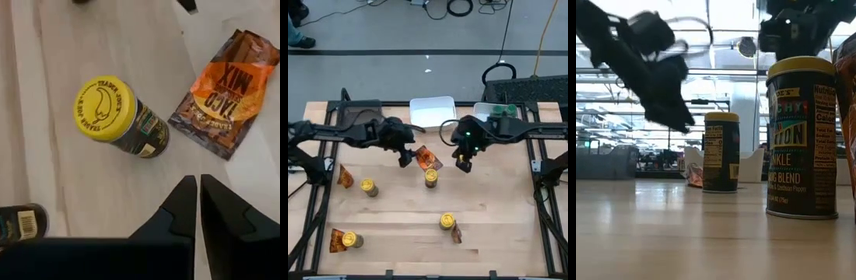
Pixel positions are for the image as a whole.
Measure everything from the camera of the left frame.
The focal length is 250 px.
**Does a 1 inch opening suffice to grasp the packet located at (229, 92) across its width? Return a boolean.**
False

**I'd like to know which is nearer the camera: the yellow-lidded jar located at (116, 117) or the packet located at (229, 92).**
The yellow-lidded jar

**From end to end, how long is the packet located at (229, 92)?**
4.7 inches

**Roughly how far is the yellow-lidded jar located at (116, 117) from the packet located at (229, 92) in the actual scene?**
5.4 inches

